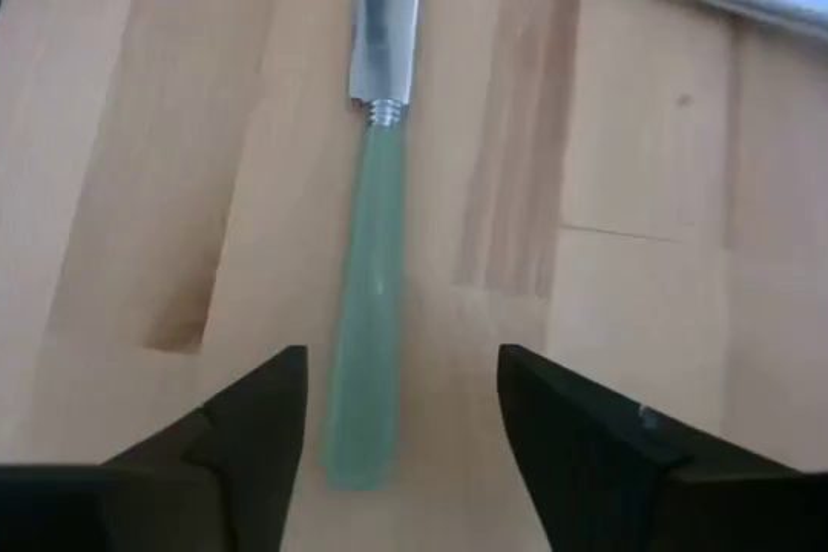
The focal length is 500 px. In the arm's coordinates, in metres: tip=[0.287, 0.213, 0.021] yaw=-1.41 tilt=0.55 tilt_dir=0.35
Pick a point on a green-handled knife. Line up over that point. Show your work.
Green-handled knife: at (368, 353)
Going straight down, the gripper lands at: (403, 363)
Gap right in the picture: about -0.010 m
Gap up in the picture: about 0.003 m
Picture right, in the arm's axes = (cos(yaw), sin(yaw)) = (cos(-1.41), sin(-1.41)) = (0.160, -0.987)
Picture up, in the arm's axes = (-sin(yaw), cos(yaw)) = (0.987, 0.160)
Move = gap right * picture right + gap up * picture up = -0.010 * (0.160, -0.987) + 0.003 * (0.987, 0.160) = (0.001, 0.010) m
Target = tip + move = (0.287, 0.213) + (0.001, 0.010) = (0.288, 0.223) m
Distance to move = sqrt(0.001^2 + 0.010^2) = 0.010 m
Lined up already (within 0.02 m)? 0.010 < 0.02, so yes
